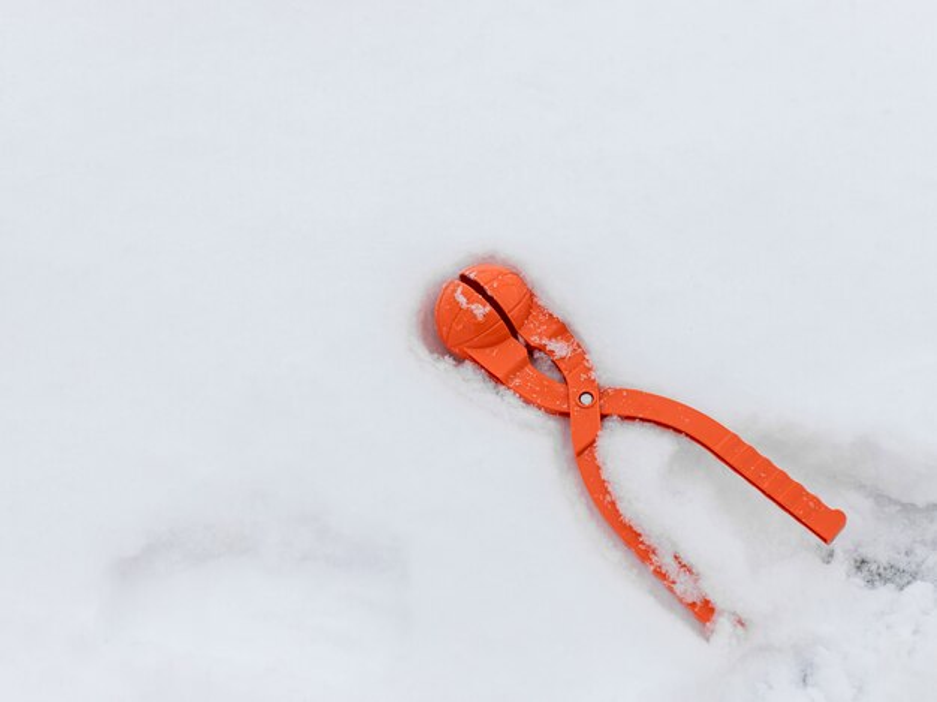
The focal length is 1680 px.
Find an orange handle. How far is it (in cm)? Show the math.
Location: (728, 454)
Endpoints: (614, 388), (841, 526)
Span in pixels = √((841 - 614)² + (526 - 388)²) = 266 px
Real span ≈ 20.1 cm
Depth = focal length × real span / span in pixels = 1680 × 20.1 / 266 = 126.9 cm
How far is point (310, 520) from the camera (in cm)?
129.4
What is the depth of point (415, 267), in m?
1.33
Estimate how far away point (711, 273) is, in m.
1.32
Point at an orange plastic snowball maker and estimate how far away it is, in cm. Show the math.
Location: (505, 352)
Endpoints: (445, 286), (831, 541)
Span in pixels = √((831 - 445)² + (541 - 286)²) = 463 px
Real span ≈ 36.0 cm
Depth = focal length × real span / span in pixels = 1680 × 36.0 / 463 = 130.6 cm
